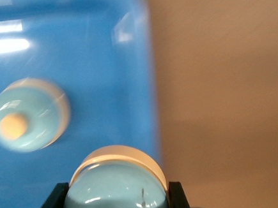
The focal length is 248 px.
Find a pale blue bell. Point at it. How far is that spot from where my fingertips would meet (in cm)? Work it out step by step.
Where the fingertips would meet: at (118, 192), depth ≈ 16.4 cm
Pale blue bell: at (117, 203), depth ≈ 12.2 cm
Forward = object depth - fingertip depth = 12.2 - 16.4 = -4.2 cm
Right of the fingertips ≈ 0.2 cm
Down from the fingertips ≈ -0.9 cm
Straight-line distance = √(forward² + right² + down²) = √((-4.2)² + 0.2² + (-0.9)²) = 4.3 cm
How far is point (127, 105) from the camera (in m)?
0.227
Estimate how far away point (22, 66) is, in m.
0.226
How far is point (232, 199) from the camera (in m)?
0.254
